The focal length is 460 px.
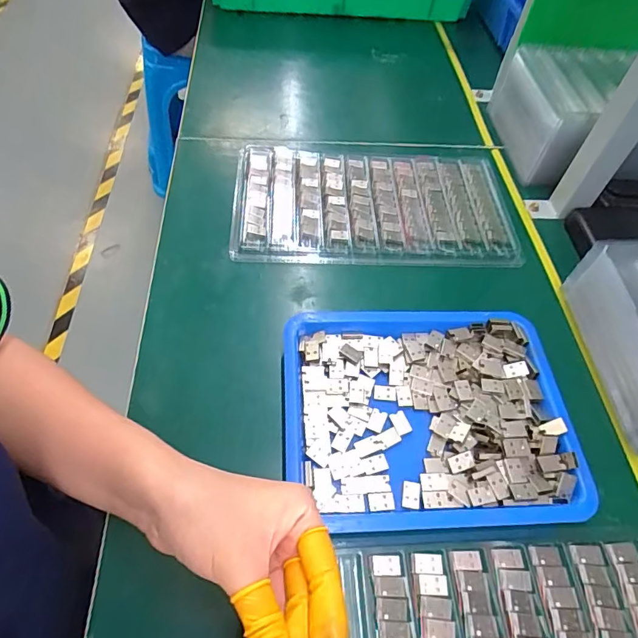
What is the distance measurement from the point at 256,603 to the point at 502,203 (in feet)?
1.53

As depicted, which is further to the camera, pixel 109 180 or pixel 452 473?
pixel 109 180

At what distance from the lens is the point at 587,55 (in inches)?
22.46

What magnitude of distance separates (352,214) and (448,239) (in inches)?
4.10

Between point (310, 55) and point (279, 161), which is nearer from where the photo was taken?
point (279, 161)

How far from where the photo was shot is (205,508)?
0.23m

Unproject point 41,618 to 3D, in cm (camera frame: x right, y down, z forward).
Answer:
(-14.5, 15.7, 24.3)

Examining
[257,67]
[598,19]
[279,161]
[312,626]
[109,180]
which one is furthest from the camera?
[109,180]

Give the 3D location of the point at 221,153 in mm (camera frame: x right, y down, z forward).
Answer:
(-117, -199, 560)

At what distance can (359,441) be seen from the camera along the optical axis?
0.35 meters

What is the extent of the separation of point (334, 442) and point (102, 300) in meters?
1.30

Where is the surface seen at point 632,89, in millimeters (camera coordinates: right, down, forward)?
(272, -200, 404)

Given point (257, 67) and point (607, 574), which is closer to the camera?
point (607, 574)

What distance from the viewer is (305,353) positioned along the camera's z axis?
382 millimetres

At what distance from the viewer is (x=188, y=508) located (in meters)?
0.23

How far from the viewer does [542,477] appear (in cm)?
33.3

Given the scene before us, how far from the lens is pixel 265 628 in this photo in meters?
0.21

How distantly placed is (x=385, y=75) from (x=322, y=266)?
39.9 cm

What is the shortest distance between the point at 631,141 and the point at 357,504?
0.41 metres

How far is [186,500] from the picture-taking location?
233 mm

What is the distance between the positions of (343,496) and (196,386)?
0.15 m

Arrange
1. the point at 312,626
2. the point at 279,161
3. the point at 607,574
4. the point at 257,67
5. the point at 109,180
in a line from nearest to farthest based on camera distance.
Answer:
the point at 312,626 < the point at 607,574 < the point at 279,161 < the point at 257,67 < the point at 109,180

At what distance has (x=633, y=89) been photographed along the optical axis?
403 millimetres
